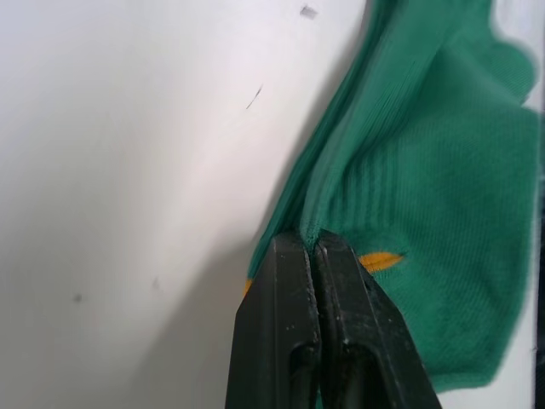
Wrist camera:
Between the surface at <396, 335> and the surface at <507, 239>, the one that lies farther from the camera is the surface at <507, 239>.
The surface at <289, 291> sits 2.5 inches from the camera.
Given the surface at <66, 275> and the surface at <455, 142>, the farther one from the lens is the surface at <455, 142>.
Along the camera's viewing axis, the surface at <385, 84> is 4.5 inches out.
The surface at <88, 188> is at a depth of 3.2 inches.
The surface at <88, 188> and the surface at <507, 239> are 4.7 inches apart.
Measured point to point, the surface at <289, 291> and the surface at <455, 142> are 3.2 inches apart.
